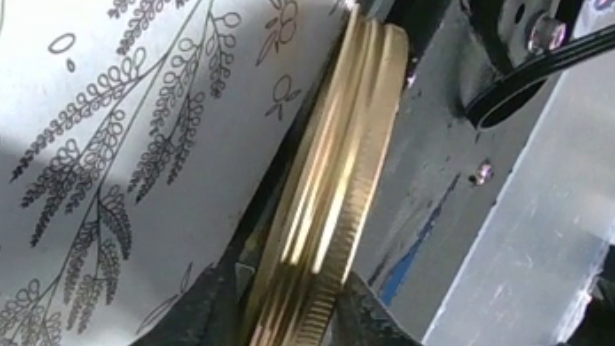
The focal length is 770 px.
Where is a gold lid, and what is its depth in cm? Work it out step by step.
Position in the image: (341, 151)
Opposite edges: (282, 194), (363, 222)
Span in the image = sqrt((363 - 282)^2 + (222 - 194)^2) = 86 px
Physical span ≈ 1.5 cm
Distance = focal length * physical span / span in the image = 770 * 1.5 / 86 = 13.4 cm
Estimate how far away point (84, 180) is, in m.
0.127
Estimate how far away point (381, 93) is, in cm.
14.7
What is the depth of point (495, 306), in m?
0.398
